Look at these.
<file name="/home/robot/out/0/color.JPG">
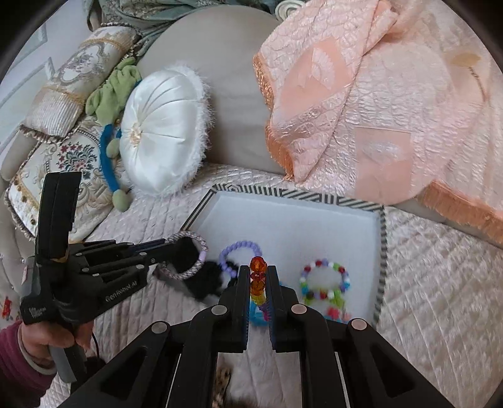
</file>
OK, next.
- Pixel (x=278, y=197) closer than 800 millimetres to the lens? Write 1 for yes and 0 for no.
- 1
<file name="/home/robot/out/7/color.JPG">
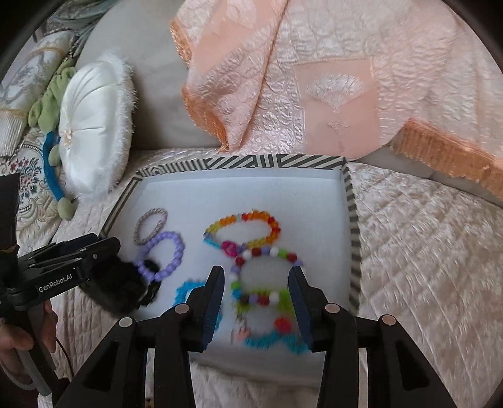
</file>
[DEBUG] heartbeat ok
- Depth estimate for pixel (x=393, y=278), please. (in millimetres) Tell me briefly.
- About 146 millimetres.
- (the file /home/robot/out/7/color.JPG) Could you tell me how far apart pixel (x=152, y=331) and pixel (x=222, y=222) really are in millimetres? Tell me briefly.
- It's about 163 millimetres.
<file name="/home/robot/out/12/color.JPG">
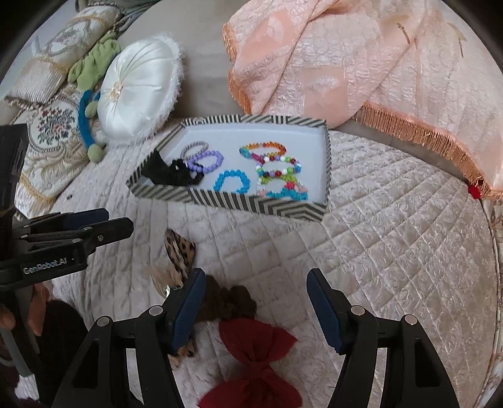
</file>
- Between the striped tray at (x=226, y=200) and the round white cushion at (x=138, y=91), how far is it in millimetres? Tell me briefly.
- They're about 429 millimetres apart.
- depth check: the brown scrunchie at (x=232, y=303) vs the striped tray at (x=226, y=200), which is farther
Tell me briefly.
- The striped tray is farther.
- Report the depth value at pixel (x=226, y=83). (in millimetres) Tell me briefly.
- It's about 417 millimetres away.
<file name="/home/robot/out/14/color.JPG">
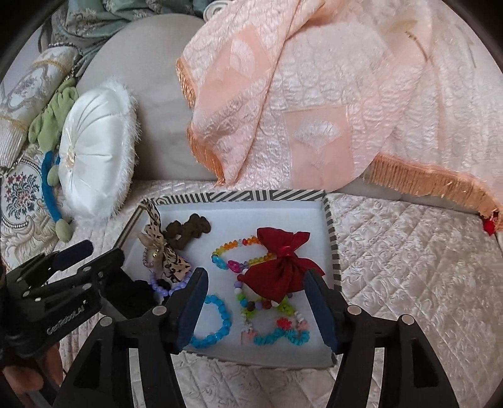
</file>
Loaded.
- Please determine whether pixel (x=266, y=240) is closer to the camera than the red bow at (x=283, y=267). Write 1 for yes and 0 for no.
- 0
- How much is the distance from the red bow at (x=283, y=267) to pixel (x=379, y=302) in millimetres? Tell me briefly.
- The distance is about 126 millimetres.
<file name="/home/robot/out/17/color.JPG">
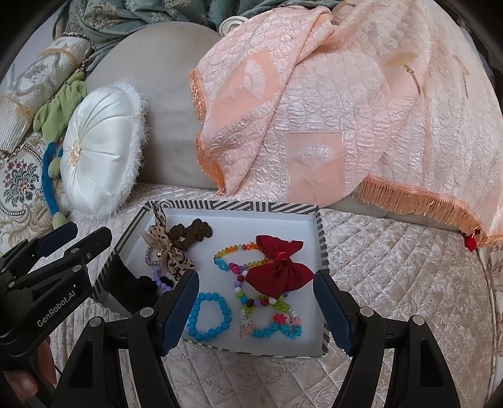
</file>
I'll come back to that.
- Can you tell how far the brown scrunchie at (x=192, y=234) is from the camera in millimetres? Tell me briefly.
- That's 295 millimetres.
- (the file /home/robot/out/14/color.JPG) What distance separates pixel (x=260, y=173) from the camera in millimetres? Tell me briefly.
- Looks like 330 millimetres.
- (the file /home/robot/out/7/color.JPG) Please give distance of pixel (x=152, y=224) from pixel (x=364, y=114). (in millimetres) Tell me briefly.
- I get 306 millimetres.
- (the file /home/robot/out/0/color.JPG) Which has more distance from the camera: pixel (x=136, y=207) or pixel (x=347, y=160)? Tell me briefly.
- Pixel (x=136, y=207) is further away.
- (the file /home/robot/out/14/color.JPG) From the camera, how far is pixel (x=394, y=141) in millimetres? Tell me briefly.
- I'd say 197 millimetres.
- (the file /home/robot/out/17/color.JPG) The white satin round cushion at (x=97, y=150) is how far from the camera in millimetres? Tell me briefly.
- Its depth is about 304 millimetres.
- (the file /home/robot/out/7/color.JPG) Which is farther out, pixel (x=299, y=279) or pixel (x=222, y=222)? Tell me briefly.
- Pixel (x=222, y=222) is farther.
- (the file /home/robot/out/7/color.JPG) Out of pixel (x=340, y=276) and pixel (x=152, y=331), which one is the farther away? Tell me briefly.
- Pixel (x=340, y=276), I'd say.
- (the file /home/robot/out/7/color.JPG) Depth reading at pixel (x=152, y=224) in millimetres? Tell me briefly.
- It's about 251 millimetres away.
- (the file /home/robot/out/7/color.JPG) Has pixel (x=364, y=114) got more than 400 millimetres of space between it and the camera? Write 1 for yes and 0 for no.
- 0
